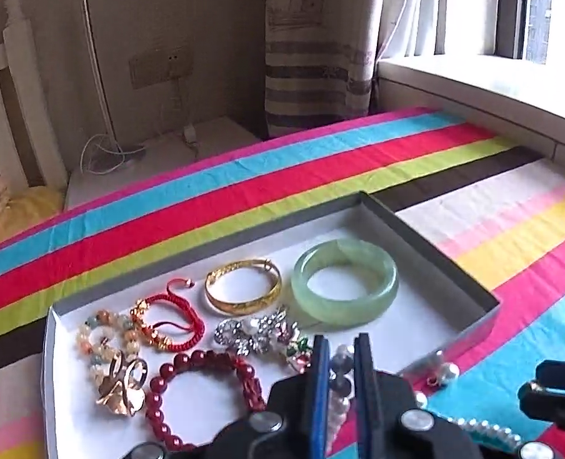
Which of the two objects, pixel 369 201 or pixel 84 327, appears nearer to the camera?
pixel 84 327

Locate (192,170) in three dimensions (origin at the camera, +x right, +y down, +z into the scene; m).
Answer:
(-0.118, -0.077, 0.491)

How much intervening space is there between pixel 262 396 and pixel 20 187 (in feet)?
3.45

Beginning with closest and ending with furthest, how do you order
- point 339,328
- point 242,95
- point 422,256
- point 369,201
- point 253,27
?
point 339,328
point 422,256
point 369,201
point 253,27
point 242,95

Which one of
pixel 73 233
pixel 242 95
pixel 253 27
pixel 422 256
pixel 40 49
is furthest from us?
pixel 242 95

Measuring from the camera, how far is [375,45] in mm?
660

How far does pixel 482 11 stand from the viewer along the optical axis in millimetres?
751

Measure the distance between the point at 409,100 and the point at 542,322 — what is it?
552 mm

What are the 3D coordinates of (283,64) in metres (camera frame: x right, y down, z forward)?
(-0.008, -0.393, 0.858)

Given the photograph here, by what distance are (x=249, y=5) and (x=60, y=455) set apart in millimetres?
1146

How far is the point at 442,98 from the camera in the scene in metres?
0.60

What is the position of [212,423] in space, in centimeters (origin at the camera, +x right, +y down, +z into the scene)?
(-4.4, 11.1, 20.2)

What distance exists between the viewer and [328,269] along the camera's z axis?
0.30 m

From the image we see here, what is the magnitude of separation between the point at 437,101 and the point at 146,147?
75.4cm

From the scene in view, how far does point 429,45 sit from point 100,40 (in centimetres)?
84.0

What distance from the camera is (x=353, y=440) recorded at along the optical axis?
18.5 centimetres

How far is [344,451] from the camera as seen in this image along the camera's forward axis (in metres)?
0.18

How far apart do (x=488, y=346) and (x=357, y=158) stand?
304 mm

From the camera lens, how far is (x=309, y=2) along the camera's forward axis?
0.77m

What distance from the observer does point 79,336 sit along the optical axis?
0.853 ft

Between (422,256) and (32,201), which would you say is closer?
(422,256)

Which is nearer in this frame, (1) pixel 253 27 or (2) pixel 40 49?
(2) pixel 40 49

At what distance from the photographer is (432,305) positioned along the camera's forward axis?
0.25 meters
